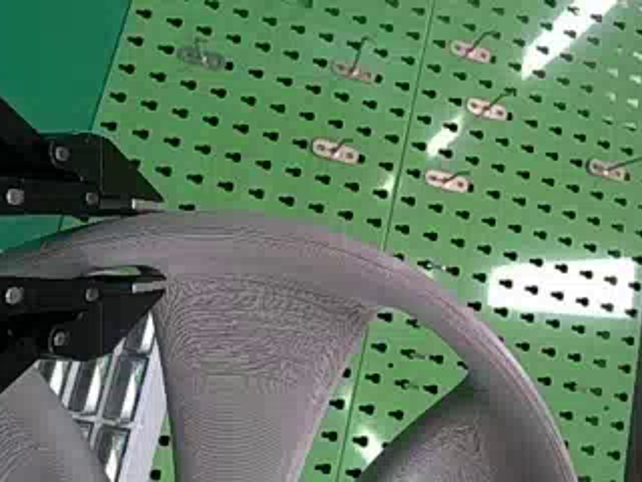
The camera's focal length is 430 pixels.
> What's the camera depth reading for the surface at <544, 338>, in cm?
roughly 73.0 cm
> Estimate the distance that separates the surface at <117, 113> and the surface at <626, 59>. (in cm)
roughly 93.3 cm
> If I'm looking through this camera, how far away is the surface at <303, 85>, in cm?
roughly 73.3 cm
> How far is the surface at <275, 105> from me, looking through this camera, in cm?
roughly 72.5 cm
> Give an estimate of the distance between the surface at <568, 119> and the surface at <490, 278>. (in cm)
roughly 33.9 cm
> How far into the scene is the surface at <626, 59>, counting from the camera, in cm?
roughly 81.2 cm
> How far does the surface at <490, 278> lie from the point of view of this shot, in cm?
roughly 73.0 cm
